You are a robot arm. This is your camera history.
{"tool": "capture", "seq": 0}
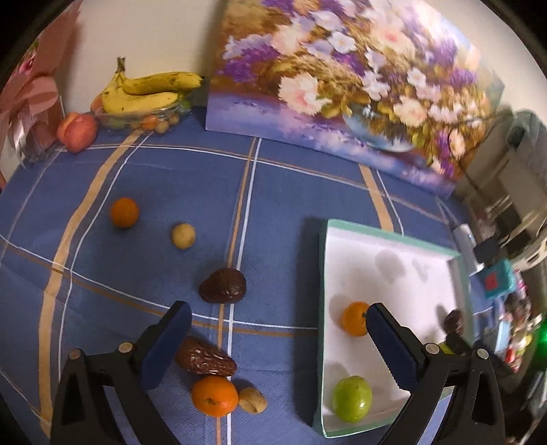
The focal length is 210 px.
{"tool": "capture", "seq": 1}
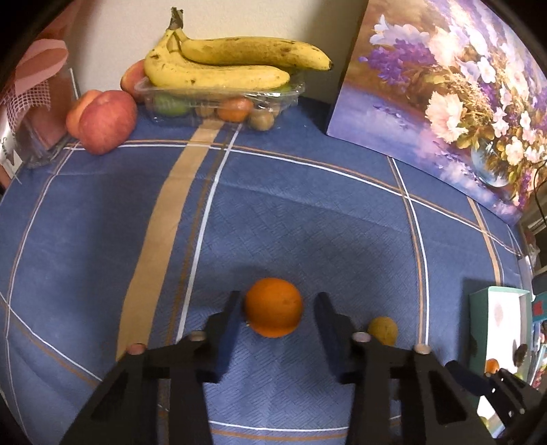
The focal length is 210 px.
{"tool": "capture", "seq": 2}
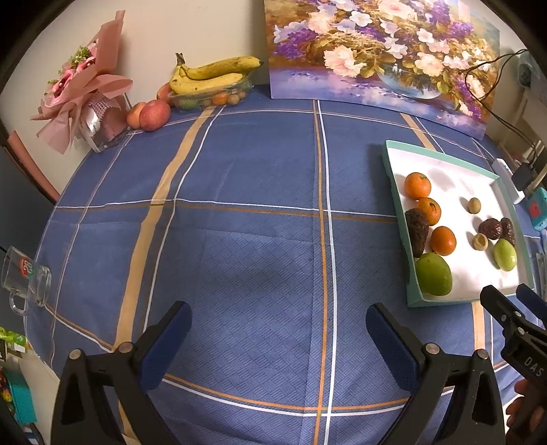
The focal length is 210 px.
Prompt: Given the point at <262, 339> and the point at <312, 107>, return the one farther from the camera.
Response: point at <312, 107>

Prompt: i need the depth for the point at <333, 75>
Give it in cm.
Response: 31.6

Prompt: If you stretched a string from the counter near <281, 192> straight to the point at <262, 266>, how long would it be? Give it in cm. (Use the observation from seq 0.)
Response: 10.7

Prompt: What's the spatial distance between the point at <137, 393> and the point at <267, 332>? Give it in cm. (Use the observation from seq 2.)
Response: 15.1

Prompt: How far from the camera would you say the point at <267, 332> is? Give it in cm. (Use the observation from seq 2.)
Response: 18.2

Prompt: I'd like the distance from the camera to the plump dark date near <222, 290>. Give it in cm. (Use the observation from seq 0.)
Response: 17.4

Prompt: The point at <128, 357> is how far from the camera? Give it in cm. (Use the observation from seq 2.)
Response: 5.5

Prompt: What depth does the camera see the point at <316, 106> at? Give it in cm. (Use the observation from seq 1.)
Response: 25.7

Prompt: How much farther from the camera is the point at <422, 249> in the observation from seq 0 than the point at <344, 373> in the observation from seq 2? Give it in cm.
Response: 11.0

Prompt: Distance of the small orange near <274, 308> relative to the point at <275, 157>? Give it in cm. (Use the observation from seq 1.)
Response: 14.2

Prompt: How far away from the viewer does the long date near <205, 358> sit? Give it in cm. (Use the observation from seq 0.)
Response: 14.2

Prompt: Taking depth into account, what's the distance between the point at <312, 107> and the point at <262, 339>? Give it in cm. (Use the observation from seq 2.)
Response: 40.0

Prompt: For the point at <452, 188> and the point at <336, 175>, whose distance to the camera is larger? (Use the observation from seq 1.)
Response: point at <452, 188>

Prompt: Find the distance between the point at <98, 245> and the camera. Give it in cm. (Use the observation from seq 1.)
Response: 12.4

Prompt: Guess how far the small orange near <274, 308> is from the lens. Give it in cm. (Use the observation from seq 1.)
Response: 10.8

